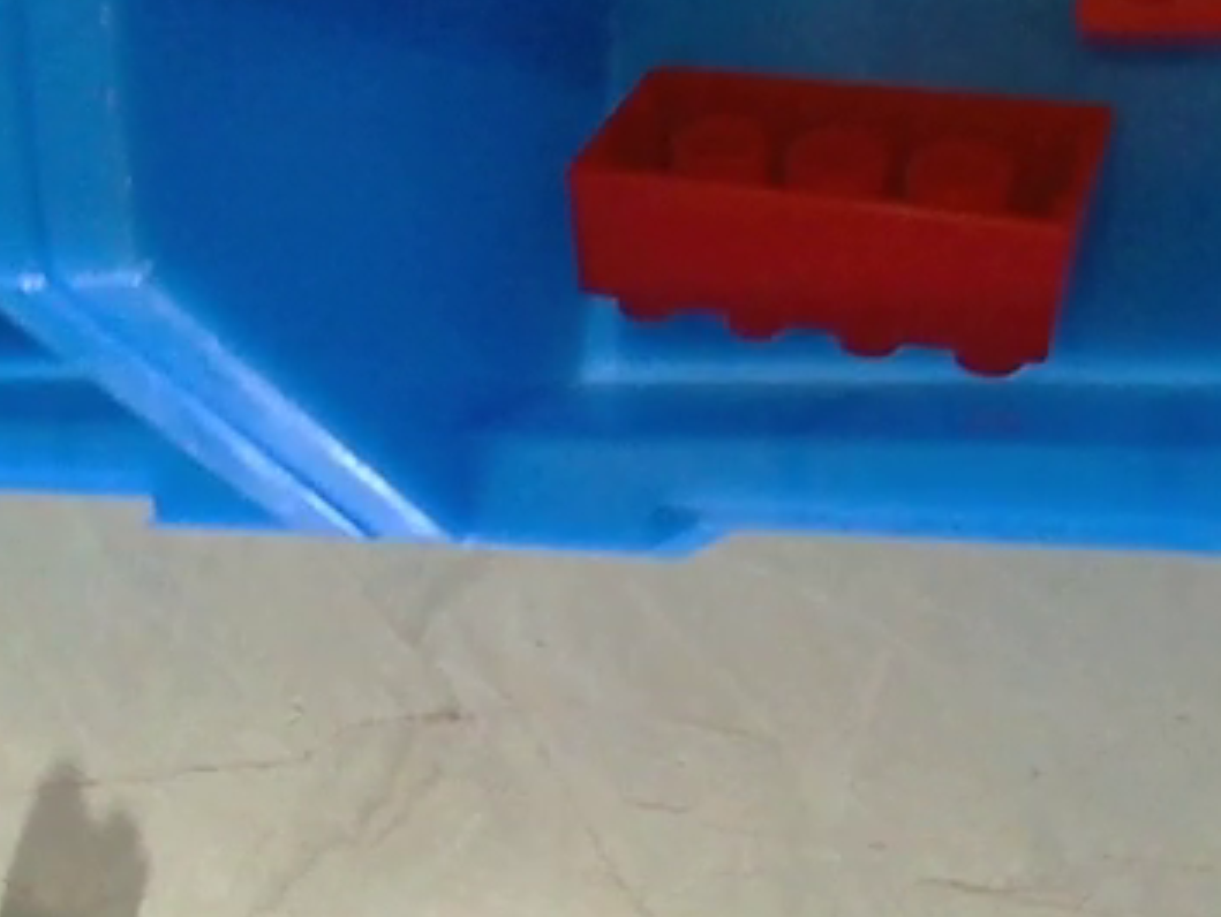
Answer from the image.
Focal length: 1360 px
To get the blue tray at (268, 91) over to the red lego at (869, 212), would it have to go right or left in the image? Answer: right
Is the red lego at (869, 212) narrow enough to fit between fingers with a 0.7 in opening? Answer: no
